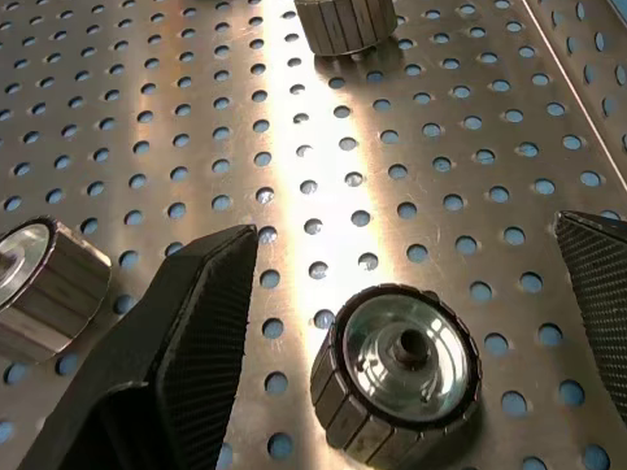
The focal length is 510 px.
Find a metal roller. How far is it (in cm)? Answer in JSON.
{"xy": [396, 374], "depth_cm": 11.8}
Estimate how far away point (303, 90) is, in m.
0.213
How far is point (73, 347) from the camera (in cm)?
15.9
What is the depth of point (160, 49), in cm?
23.5
